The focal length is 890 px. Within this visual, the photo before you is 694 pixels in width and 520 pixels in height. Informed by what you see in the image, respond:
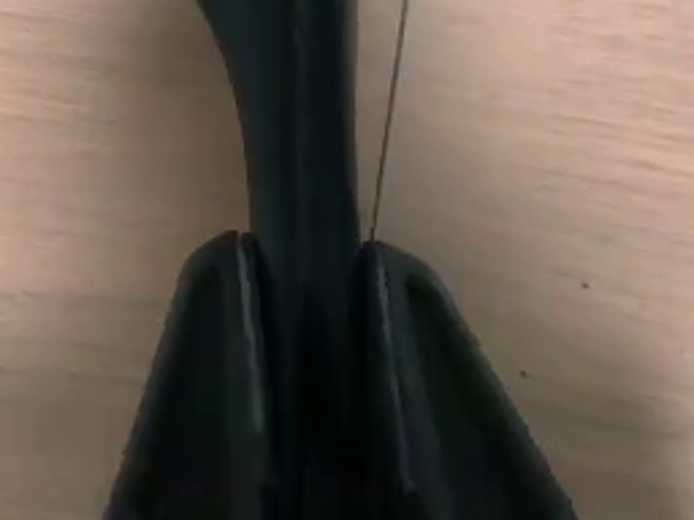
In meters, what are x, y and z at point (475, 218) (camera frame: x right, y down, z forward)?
(0.022, -0.007, 0.161)

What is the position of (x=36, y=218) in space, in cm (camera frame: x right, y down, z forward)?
(-5.6, -0.8, 15.4)

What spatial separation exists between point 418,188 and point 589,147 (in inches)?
1.28

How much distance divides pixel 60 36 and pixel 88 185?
1.26 inches

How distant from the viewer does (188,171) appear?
157 millimetres

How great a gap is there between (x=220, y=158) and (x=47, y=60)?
0.132ft

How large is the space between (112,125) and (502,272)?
0.246 ft

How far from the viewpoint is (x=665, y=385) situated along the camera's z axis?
152 millimetres

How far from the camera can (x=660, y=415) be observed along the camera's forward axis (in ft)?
0.494

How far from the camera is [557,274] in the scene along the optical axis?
0.524ft

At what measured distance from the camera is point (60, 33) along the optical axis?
0.166 m

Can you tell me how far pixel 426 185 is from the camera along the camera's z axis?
0.162m

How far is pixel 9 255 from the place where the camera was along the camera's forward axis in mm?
151

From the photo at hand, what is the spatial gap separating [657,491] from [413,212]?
60mm

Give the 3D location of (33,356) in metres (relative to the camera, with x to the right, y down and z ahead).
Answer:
(-0.053, 0.016, 0.144)

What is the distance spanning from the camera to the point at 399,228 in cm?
15.8

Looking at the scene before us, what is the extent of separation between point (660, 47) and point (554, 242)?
0.045 meters

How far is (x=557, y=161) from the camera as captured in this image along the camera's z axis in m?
0.167
